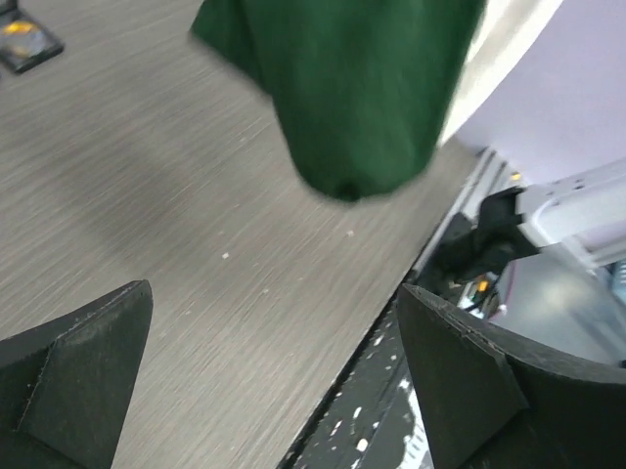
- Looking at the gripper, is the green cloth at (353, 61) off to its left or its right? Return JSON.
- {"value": "right"}
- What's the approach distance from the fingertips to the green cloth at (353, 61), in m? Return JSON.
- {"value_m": 0.091}
